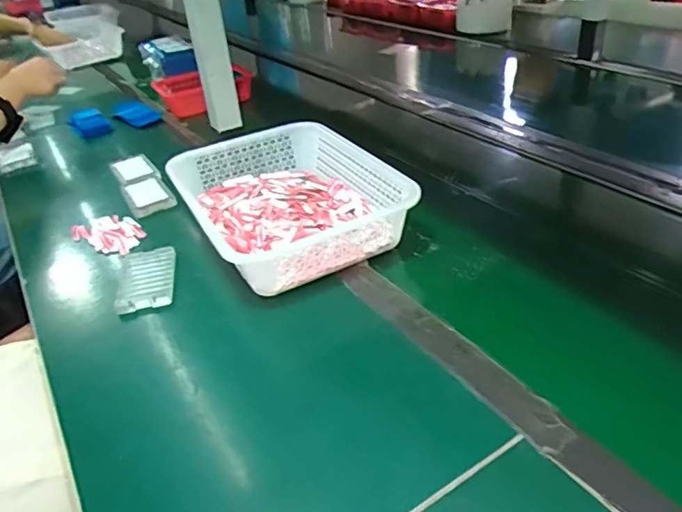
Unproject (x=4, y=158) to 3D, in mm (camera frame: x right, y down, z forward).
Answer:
(-712, -207, 1178)

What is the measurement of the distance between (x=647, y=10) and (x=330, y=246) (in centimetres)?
160.9

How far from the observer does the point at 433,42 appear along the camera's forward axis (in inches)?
75.39

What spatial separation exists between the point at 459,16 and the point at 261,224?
1.273m

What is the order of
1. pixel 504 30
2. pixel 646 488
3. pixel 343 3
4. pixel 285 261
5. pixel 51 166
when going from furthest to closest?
pixel 343 3 > pixel 504 30 > pixel 51 166 > pixel 285 261 > pixel 646 488

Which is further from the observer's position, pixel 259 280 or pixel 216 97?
pixel 216 97

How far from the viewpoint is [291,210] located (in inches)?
31.67

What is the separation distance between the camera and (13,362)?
0.785 metres

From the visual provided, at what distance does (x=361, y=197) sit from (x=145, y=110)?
0.774 metres

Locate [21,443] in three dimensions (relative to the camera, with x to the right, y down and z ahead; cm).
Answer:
(-41.8, 24.6, 73.0)

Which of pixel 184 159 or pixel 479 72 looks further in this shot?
pixel 479 72

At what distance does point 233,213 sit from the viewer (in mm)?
824

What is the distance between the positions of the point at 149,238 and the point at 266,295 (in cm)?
25.2

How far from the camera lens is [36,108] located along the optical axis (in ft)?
4.328

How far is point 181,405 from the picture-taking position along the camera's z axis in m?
0.553

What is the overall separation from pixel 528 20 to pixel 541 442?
1.995m

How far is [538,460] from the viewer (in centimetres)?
46.1

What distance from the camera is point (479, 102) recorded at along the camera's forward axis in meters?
1.839

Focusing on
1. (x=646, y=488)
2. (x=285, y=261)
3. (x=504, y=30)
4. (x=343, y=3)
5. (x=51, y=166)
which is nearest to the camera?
(x=646, y=488)

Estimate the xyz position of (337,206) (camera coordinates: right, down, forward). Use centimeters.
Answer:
(-0.4, -7.1, 80.0)

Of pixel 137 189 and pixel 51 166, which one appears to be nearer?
pixel 137 189

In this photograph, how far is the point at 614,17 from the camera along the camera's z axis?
5.811ft

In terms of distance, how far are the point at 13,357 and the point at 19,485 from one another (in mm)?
180
